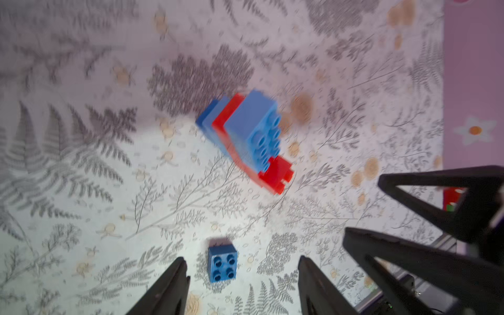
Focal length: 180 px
Straight-line range from the fingertips to the blue brick at x=223, y=255: 12.3 cm.
